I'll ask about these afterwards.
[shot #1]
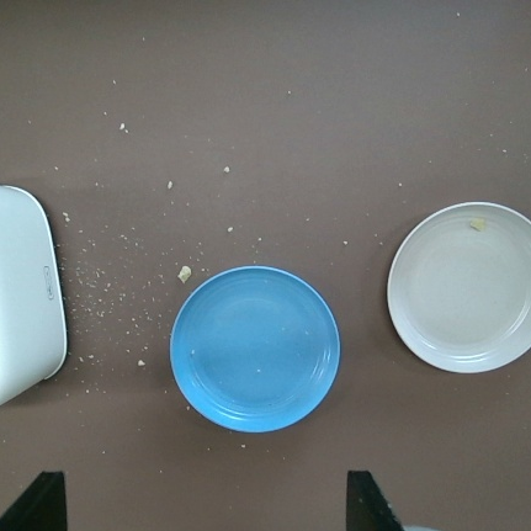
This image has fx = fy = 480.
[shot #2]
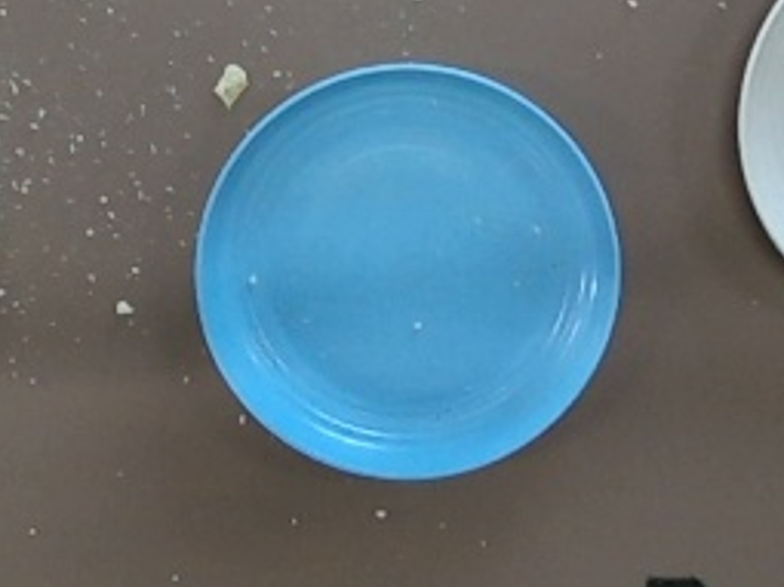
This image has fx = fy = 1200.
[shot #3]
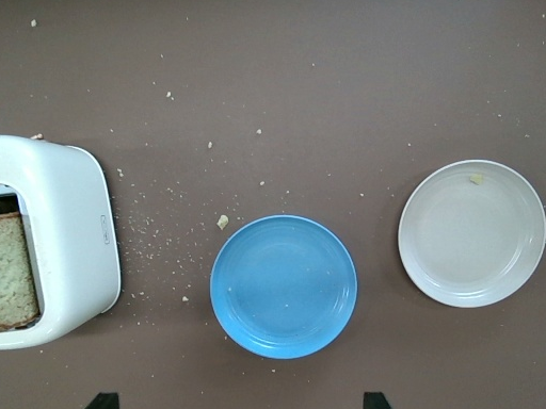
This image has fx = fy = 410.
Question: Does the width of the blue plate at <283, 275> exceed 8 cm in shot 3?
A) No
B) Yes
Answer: B

